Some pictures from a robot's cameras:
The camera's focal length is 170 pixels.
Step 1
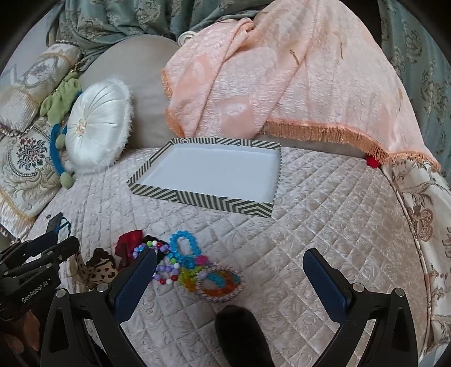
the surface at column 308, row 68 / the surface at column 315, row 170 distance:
285 mm
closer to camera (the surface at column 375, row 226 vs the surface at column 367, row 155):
the surface at column 375, row 226
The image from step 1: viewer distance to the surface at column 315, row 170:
388 mm
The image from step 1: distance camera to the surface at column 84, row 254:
258 mm
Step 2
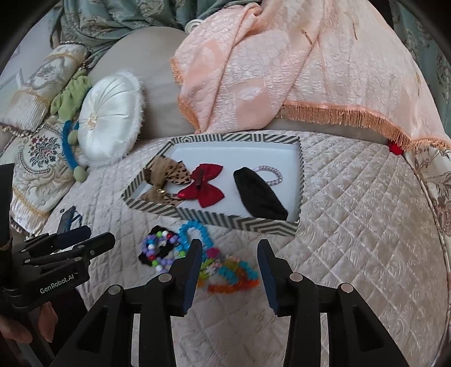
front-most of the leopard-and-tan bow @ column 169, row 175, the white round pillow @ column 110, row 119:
the leopard-and-tan bow
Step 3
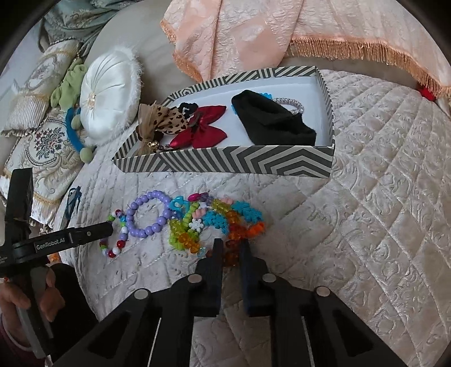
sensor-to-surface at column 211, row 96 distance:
324 mm
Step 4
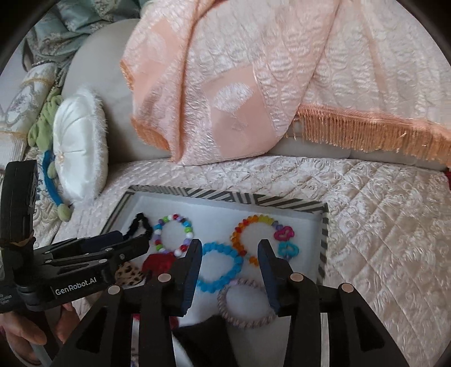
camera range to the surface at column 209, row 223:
229 mm
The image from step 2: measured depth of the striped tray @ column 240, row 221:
231 mm
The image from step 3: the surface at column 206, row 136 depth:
212 mm
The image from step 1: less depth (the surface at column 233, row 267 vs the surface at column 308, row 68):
the surface at column 233, row 267
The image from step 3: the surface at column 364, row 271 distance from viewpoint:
82 mm
